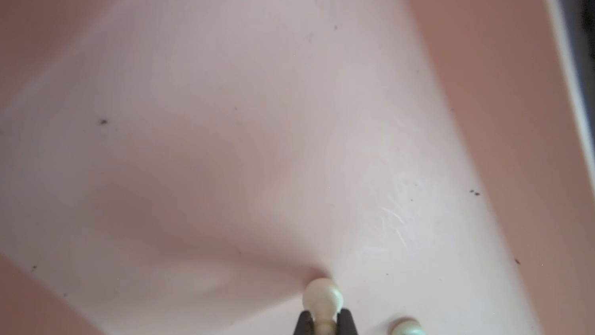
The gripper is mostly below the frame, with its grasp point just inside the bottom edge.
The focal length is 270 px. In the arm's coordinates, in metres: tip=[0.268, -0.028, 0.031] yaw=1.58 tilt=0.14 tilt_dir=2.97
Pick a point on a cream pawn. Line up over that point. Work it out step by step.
Cream pawn: pixel (323, 297)
Spot straight below the gripper: (315, 303)
Gap right in the image: about 0.003 m
Gap up in the image: about 0.004 m
Image right, in the arm's axes = (cos(yaw), sin(yaw)) = (cos(1.58), sin(1.58)) = (-0.009, 1.000)
Image up, in the arm's axes = (-sin(yaw), cos(yaw)) = (-1.000, -0.009)
Move = gap right * image right + gap up * image up = 0.003 * (-0.009, 1.000) + 0.004 * (-1.000, -0.009) = (-0.004, 0.003) m
Target = tip + move = (0.268, -0.028) + (-0.004, 0.003) = (0.264, -0.025) m
Distance to move = sqrt((-0.004)^2 + 0.003^2) = 0.005 m
Lined up already (within 0.02 m)? 0.005 < 0.02, so yes
